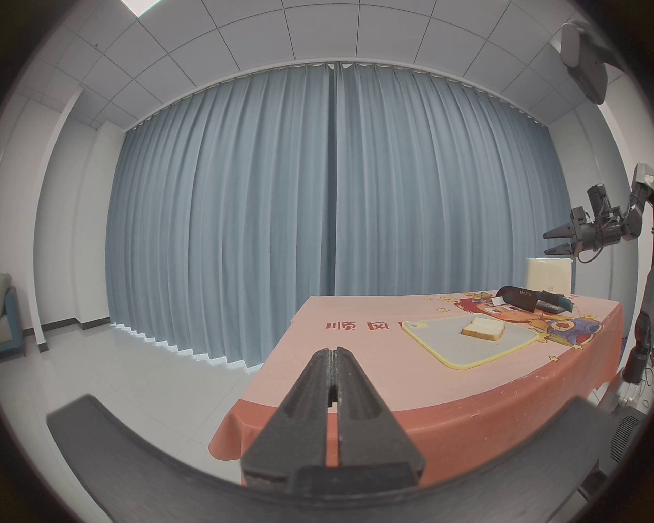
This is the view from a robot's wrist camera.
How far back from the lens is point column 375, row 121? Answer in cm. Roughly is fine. 119 cm
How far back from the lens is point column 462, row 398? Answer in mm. 131 mm
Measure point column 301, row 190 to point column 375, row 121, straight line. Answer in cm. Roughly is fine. 86 cm
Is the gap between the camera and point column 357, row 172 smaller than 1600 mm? Yes
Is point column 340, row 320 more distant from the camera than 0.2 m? Yes
